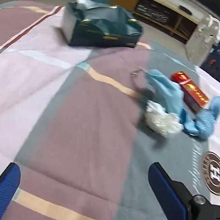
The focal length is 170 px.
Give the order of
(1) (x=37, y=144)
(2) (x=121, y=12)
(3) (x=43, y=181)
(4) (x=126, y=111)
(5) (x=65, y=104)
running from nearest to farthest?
(3) (x=43, y=181) → (1) (x=37, y=144) → (5) (x=65, y=104) → (4) (x=126, y=111) → (2) (x=121, y=12)

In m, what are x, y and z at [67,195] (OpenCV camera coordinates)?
(-0.040, 0.086, 0.153)

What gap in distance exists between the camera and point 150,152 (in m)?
0.221

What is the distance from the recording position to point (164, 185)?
9.2 cm

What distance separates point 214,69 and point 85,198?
1.657 meters

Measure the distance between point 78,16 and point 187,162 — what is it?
1.006 ft

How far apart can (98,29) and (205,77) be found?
0.347m

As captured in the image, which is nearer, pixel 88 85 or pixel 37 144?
pixel 37 144

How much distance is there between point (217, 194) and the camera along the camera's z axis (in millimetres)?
216

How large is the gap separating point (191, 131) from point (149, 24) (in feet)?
7.167

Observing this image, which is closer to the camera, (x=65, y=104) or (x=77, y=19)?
(x=65, y=104)

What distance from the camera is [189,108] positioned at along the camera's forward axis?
31.8cm

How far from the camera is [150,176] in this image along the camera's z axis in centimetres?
11.3

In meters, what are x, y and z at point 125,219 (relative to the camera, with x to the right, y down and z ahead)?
(0.020, 0.116, 0.156)

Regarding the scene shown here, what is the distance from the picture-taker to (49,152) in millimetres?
174

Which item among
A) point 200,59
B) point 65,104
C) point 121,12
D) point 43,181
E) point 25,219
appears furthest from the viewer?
point 200,59

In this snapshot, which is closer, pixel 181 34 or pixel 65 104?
pixel 65 104

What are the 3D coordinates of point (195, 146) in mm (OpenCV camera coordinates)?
(147, 59, 261)

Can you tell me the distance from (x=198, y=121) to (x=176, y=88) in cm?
8.1

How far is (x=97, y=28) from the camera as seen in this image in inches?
11.61

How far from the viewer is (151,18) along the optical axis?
196.5 centimetres

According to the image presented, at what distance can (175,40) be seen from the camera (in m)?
2.018

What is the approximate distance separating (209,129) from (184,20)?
2.191 meters
